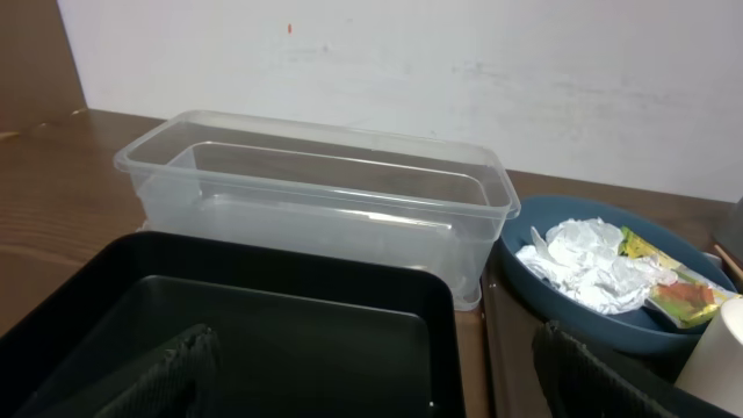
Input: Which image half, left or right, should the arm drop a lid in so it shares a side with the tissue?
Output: right
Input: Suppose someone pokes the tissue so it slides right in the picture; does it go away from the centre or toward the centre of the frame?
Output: away from the centre
